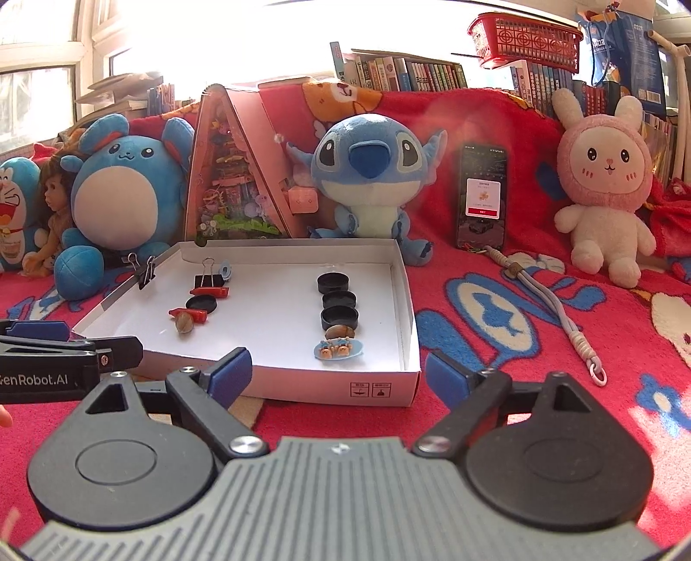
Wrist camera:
> What's the camera depth reading for the spot at <337, 272>, in inches?
14.1
> Work out how far the spot at <583, 200> is from the camera's viewpoint. Measure in inches.
14.4
> The spot at <448, 298>: how much farther than the spot at <480, 366>, in inches?
3.5
